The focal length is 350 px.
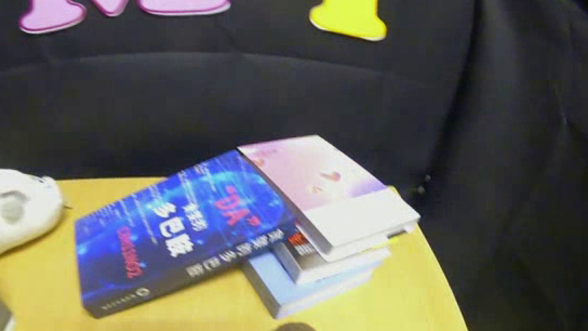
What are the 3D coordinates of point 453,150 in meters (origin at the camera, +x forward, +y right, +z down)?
(0.841, 0.408, -0.069)

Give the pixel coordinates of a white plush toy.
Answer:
[4,210]

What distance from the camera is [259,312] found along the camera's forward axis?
15.22 inches

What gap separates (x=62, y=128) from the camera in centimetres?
57.9

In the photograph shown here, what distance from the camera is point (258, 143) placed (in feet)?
2.38

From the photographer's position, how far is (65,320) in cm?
31.4

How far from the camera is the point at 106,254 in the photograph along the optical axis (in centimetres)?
36.8

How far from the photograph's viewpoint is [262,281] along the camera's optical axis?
392 millimetres

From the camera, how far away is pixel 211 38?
23.40 inches

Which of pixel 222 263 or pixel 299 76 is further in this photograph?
pixel 299 76

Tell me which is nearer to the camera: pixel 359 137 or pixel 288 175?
pixel 288 175

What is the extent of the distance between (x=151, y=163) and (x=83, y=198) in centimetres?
16.5

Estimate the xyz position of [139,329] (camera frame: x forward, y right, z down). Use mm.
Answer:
(329, -168, 210)

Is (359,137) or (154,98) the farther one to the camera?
(359,137)

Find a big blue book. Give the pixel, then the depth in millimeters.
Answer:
(177,234), 389 millimeters

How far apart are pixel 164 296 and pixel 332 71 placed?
564 mm

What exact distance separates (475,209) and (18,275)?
937 mm

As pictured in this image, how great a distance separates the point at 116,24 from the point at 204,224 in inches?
17.11

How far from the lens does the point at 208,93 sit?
644mm
